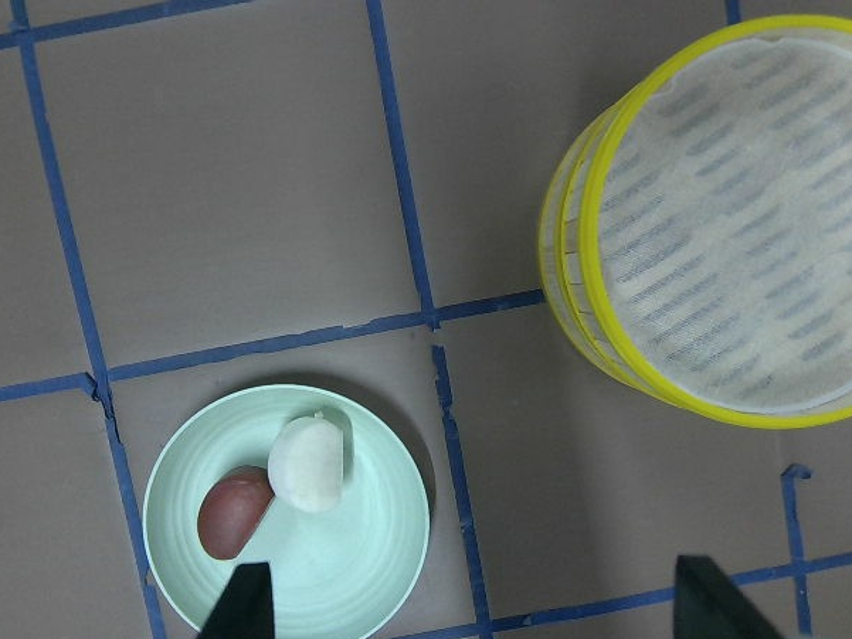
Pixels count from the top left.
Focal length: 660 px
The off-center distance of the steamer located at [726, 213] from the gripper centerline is 16.4 centimetres to the right.
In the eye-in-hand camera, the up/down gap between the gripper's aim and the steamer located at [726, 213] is 10.7 centimetres up.
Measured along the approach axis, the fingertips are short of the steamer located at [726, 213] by 23.5 centimetres.
